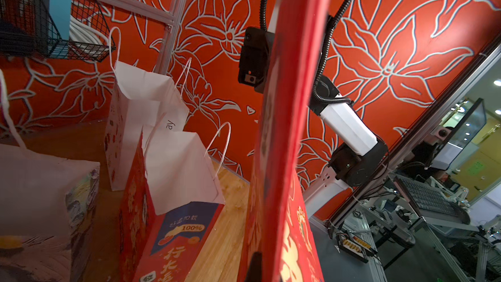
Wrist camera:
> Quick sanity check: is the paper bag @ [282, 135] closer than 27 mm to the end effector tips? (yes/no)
no
